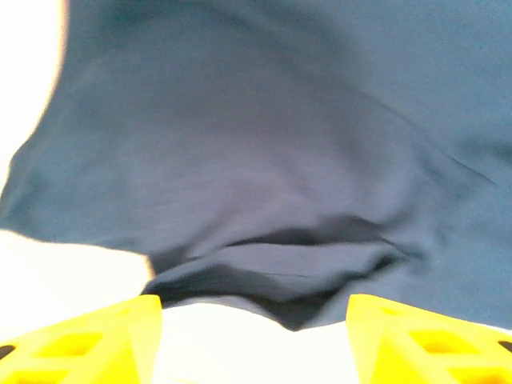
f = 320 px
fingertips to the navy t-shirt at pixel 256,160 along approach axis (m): 0.099
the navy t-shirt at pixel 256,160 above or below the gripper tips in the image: above
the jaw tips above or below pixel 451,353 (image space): above
